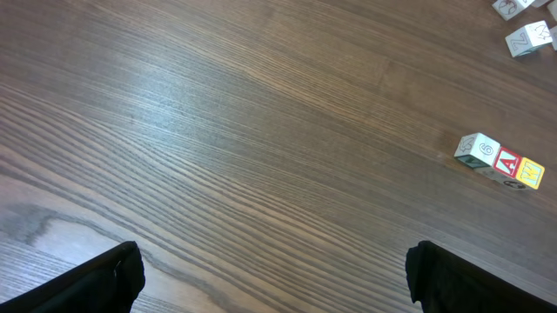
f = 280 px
Any idea how wide the yellow block @ <531, 169> is? [metres] Roughly is fine. Leave out the unit.
0.03
